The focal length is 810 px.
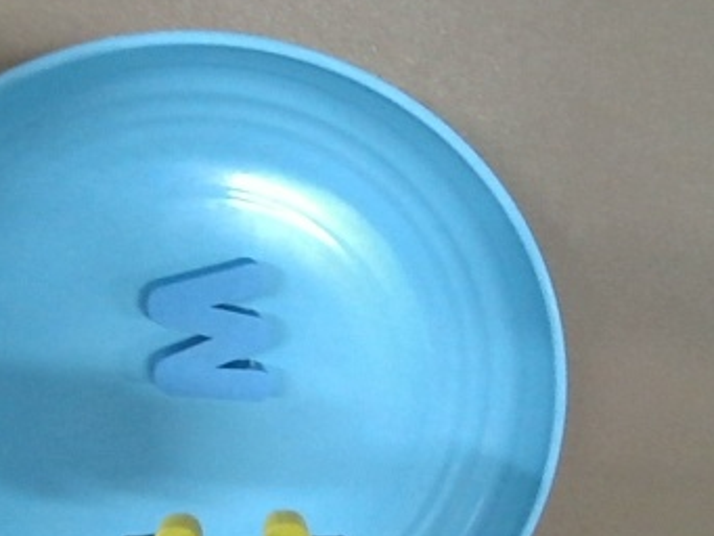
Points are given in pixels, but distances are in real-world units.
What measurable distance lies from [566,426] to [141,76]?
163 mm

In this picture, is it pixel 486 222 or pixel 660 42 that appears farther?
pixel 660 42

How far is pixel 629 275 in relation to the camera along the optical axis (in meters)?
0.249

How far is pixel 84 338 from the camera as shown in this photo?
0.212 meters

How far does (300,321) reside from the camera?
0.224 m

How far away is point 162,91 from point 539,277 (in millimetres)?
106

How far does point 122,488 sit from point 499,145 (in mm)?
144

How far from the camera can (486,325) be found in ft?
0.754

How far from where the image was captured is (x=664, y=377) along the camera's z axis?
26.0 centimetres

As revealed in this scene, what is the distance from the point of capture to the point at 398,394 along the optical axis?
0.235m

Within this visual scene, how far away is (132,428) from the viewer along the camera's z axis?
220 millimetres

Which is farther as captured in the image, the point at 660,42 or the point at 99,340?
the point at 660,42

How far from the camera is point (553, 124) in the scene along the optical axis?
234 millimetres

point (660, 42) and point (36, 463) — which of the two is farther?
point (660, 42)

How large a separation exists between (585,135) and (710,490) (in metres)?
0.127

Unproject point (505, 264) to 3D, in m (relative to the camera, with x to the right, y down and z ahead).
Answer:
(0.039, -0.001, 0.219)

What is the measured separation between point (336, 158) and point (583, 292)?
3.45 inches

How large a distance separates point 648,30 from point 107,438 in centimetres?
18.9

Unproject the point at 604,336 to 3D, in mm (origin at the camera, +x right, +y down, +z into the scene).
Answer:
(74, 21, 252)

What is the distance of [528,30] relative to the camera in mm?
227

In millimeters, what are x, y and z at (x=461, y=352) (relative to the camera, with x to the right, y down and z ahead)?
(29, 24, 234)
